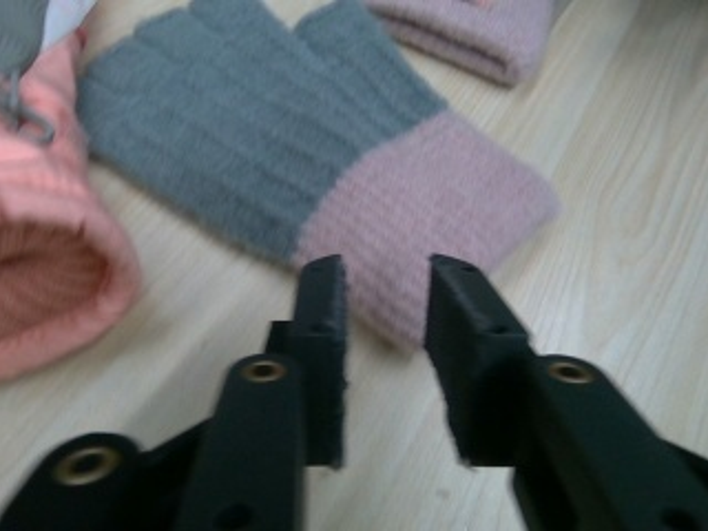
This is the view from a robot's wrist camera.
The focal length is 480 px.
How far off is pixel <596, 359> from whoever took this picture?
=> About 15.6 centimetres.
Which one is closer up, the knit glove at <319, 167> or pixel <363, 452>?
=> Pixel <363, 452>.
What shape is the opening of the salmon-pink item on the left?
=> Rounded, roughly oval
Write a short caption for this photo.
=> A gray and pink knit glove lies on a pale wood-grain surface in front of a black gripper.
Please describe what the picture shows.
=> Two black gripper jaws point toward a two-tone knit glove on a light wood-grain surface, with a pink fabric item at the left and a folded mauve knit item at the top.
